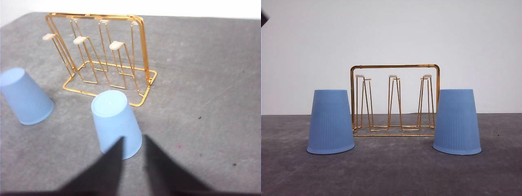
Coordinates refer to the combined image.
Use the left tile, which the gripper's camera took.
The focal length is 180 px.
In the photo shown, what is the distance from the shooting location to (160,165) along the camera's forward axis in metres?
0.085

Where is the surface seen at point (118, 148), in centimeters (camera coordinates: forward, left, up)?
(10.6, 0.9, -2.9)

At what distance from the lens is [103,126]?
27.8 centimetres

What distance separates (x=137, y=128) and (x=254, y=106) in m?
0.239

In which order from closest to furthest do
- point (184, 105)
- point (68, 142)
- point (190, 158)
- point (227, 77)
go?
point (190, 158) → point (68, 142) → point (184, 105) → point (227, 77)

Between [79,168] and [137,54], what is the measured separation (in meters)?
0.358

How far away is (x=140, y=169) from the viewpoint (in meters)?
0.310

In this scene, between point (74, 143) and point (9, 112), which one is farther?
point (9, 112)

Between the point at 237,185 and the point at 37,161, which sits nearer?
the point at 237,185

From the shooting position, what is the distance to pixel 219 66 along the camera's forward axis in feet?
1.518

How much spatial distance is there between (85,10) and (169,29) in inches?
17.26

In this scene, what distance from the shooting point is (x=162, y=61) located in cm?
50.8

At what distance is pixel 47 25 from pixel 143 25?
630 millimetres

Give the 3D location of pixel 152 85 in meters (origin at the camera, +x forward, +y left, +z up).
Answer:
(0.448, -0.045, 0.030)

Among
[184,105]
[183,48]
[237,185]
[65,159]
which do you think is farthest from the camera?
[183,48]

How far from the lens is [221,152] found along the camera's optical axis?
1.024 feet

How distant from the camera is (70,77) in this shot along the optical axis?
20.23 inches

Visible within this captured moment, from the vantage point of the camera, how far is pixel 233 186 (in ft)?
0.899

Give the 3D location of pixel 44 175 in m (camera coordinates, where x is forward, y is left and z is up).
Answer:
(0.326, 0.158, -0.137)

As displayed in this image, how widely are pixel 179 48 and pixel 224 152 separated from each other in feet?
1.078

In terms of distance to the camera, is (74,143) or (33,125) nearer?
(74,143)

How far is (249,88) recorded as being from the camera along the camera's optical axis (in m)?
0.399

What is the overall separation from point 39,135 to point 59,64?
26.0 cm
